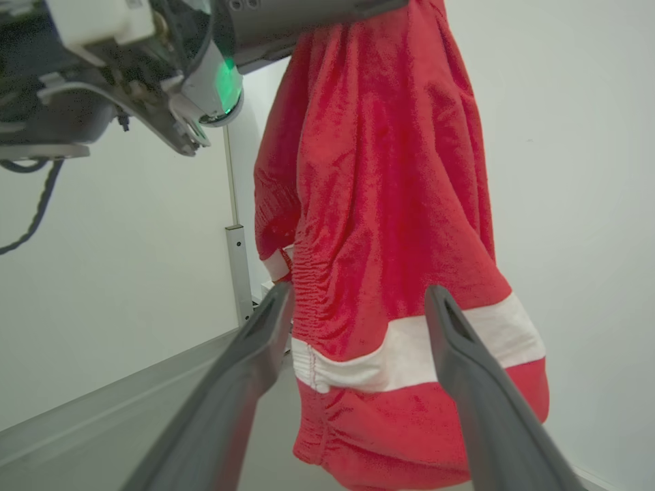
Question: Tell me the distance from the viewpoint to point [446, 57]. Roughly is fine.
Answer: It's roughly 0.15 metres from the lens.

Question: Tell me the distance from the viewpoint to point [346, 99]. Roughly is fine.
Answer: It's roughly 0.15 metres from the lens.

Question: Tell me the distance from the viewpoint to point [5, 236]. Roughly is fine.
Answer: It's roughly 0.59 metres from the lens.

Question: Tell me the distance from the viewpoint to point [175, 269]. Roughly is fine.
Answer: It's roughly 0.81 metres from the lens.

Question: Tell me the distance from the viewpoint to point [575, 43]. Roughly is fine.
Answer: It's roughly 0.42 metres from the lens.

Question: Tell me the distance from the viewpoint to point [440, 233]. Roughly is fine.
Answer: It's roughly 0.14 metres from the lens.

